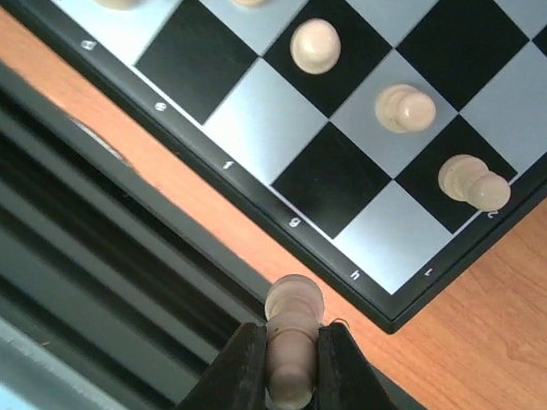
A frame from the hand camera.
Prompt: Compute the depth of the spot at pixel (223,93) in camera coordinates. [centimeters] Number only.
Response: 14.2

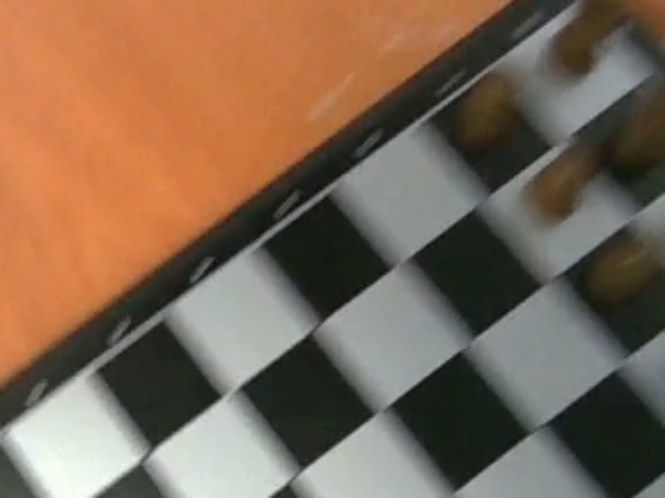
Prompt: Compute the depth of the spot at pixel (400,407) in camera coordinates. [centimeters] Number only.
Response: 26.5

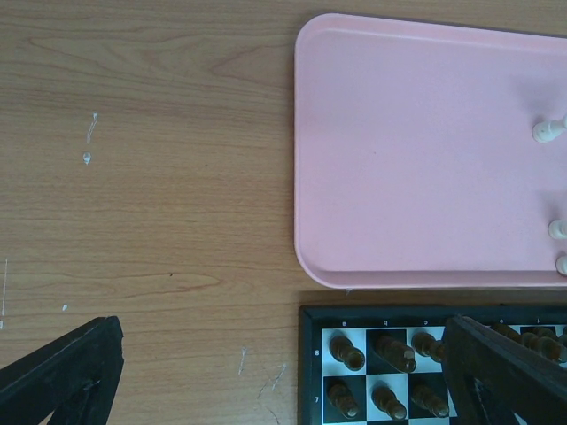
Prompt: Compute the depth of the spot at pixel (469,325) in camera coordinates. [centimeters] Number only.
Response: 8.3

